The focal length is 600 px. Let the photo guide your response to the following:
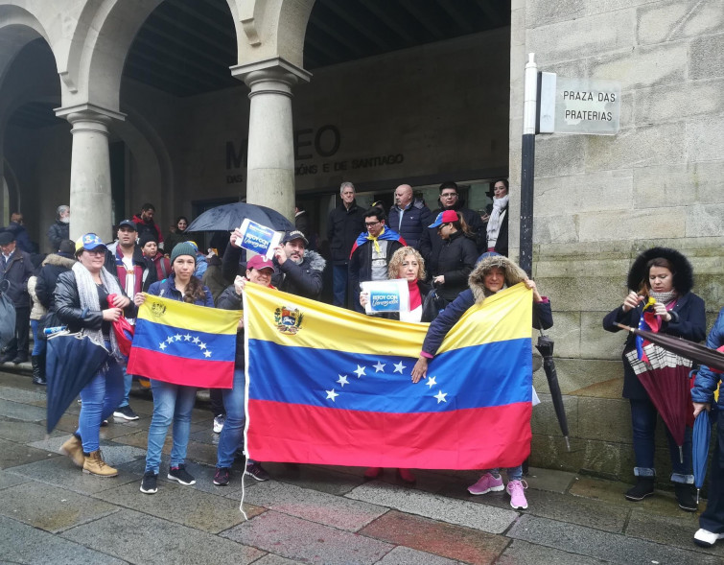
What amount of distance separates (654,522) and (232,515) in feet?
9.88

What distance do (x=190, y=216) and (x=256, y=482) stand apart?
12209 millimetres

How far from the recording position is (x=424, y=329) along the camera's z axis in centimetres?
481

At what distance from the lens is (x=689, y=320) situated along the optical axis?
4527 millimetres

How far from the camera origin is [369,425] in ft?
15.8

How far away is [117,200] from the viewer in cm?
1739

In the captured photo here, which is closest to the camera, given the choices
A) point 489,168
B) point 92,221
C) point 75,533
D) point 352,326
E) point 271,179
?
point 75,533

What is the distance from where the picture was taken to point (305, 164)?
14242 mm

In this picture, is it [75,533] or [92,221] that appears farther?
[92,221]

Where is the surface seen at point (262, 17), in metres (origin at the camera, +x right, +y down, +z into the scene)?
(-1.26, -3.34, 7.61)

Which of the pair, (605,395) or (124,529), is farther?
(605,395)

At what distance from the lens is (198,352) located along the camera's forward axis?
4984 millimetres

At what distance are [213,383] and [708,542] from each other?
3.70m

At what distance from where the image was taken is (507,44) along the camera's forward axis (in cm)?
1144

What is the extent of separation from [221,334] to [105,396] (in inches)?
50.1

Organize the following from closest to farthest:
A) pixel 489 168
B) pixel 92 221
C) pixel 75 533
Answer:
1. pixel 75 533
2. pixel 92 221
3. pixel 489 168

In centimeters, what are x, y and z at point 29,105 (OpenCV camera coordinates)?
(-934, -495, 1691)

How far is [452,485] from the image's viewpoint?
4957 millimetres

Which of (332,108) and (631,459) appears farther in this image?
(332,108)

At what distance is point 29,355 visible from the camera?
10.2 m

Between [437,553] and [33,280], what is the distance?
7.55 metres

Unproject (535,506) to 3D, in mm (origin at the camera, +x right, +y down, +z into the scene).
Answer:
(1307, 1690, 4535)

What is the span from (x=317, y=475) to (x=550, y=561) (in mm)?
2160
